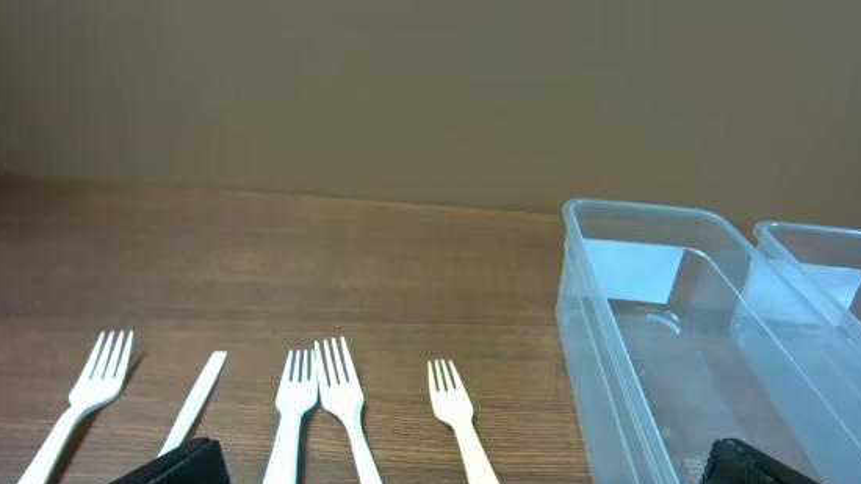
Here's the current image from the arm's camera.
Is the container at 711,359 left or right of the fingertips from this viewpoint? right
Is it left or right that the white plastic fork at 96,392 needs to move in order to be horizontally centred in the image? right
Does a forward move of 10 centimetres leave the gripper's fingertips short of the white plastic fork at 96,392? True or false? true
